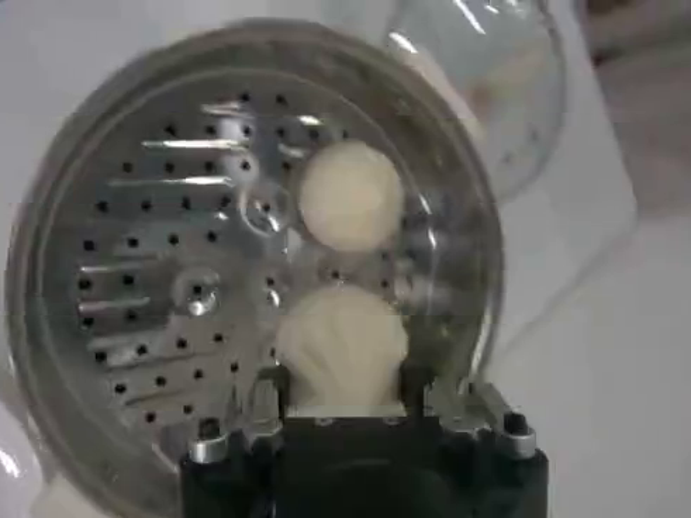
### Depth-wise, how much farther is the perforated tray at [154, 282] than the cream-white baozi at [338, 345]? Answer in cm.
8.7 centimetres

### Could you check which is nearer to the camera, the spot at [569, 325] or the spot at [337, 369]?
the spot at [337, 369]

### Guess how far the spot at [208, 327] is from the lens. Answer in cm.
30.4 centimetres

